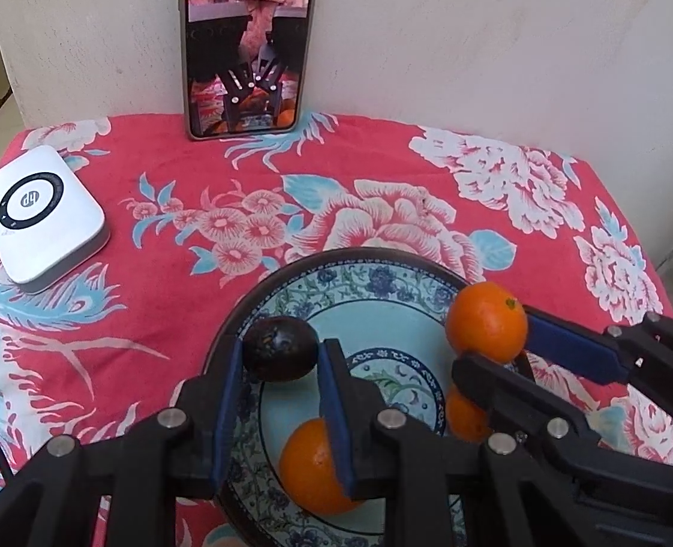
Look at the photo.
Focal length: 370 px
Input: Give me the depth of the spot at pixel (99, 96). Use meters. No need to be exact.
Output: 0.19 m
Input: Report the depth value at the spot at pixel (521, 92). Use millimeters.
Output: 263 mm
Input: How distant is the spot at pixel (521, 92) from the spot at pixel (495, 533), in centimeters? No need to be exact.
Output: 32 cm
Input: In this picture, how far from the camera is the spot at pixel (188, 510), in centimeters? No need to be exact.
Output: 11 cm
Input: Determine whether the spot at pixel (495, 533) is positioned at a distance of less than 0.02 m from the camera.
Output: No
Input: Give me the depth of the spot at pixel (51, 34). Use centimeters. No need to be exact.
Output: 14 cm
